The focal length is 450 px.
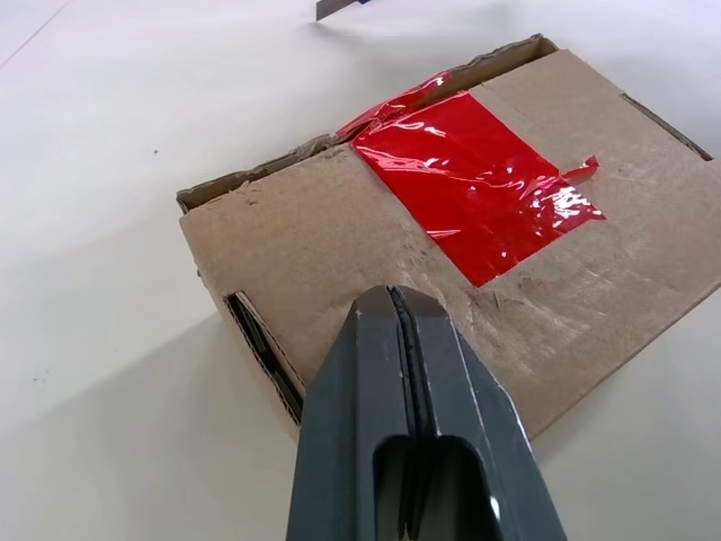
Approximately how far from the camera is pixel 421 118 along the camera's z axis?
0.445ft

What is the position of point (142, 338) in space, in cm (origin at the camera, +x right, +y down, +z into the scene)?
(-7.6, 2.3, 15.4)

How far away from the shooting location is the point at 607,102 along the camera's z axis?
0.465 feet

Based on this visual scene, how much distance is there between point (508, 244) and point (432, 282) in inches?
0.94

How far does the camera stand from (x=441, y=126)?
134 millimetres

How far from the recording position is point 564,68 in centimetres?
14.9

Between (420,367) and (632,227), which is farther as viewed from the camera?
(632,227)

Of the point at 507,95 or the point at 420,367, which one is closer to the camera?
the point at 420,367

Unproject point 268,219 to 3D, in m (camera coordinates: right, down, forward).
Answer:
(-0.023, -0.014, 0.114)

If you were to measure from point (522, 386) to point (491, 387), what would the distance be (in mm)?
36

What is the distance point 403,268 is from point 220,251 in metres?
0.04

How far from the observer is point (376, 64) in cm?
23.6

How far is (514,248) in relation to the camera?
11.3 centimetres

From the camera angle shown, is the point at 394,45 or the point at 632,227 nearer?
the point at 632,227

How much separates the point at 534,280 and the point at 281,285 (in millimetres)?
62

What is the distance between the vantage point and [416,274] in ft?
0.35

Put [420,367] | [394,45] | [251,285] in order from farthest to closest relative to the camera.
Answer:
[394,45], [251,285], [420,367]

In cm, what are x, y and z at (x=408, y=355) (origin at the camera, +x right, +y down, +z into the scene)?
(0.8, 1.3, 7.0)

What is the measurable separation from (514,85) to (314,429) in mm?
131

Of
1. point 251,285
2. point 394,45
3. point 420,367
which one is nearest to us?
point 420,367

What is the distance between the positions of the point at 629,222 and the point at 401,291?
0.07m

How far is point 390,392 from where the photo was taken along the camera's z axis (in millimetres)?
62

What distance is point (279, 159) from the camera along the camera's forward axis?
126mm
